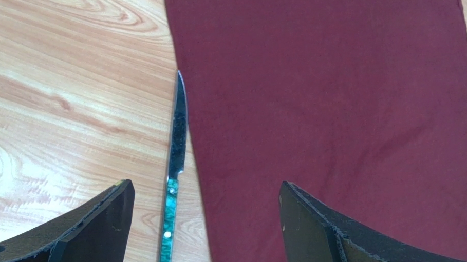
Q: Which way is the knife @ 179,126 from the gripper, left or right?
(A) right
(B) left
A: B
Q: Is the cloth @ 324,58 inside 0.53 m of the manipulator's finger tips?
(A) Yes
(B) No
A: A
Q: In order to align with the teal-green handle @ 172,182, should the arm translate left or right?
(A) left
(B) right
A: A
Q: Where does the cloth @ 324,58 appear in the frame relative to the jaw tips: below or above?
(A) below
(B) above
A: B
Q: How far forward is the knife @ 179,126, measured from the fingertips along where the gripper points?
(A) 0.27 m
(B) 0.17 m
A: B
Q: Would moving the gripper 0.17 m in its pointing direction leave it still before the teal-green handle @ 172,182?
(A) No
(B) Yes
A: A
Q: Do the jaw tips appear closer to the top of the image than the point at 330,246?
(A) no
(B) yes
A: B
